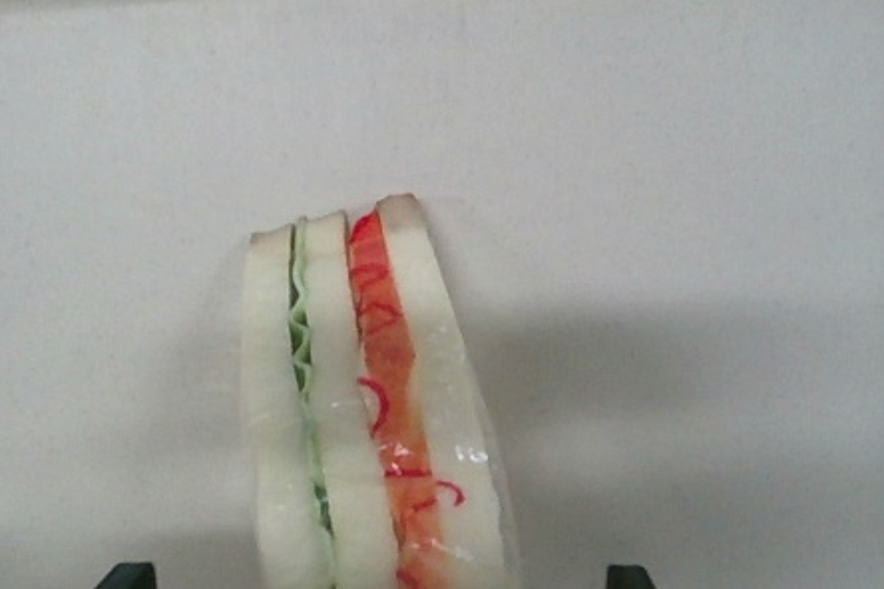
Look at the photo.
How much should the claw move across and up or down to aim at the tray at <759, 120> in metres? Number only. Count right and up as positive. Answer: 0.102, 0.102
How do I get my jaws over to the sandwich? Need all three directions. (in metres) Number only. Use signs: + is right and up and forward. Answer: -0.001, 0.019, -0.014
In gripper-forward terms, how far away is the tray from the tips in metres? Number only. Answer: 0.072
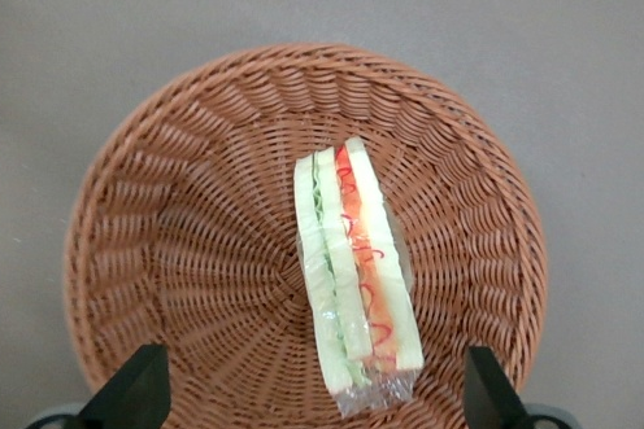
In gripper-forward terms, how far away is the basket at <186, 266> from the tips in metres? Number only. Answer: 0.179
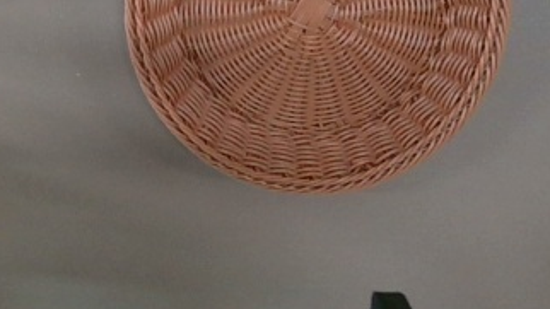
In gripper-forward terms, how far away is the empty basket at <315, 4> from the tips in metres? Number only. Answer: 0.396
